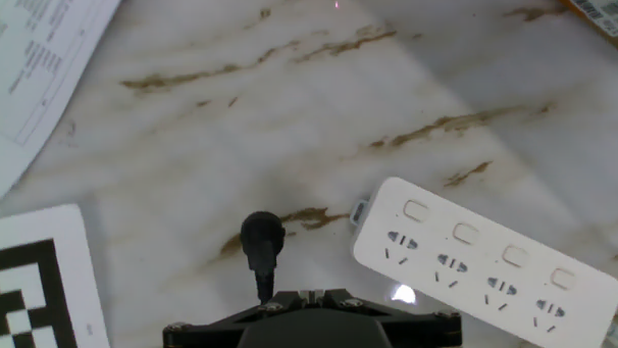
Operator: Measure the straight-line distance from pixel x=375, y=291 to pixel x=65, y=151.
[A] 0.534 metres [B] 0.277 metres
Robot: [B] 0.277 metres
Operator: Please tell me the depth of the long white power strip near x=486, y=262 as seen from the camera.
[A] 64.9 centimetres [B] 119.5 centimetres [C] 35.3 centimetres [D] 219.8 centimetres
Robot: [C] 35.3 centimetres
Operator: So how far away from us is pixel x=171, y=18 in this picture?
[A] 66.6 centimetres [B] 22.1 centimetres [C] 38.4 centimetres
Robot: [C] 38.4 centimetres
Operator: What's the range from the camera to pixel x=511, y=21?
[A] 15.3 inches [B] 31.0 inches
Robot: [A] 15.3 inches
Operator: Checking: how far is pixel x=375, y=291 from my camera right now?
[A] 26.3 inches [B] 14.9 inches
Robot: [B] 14.9 inches
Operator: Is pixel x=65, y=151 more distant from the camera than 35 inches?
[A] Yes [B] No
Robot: [B] No
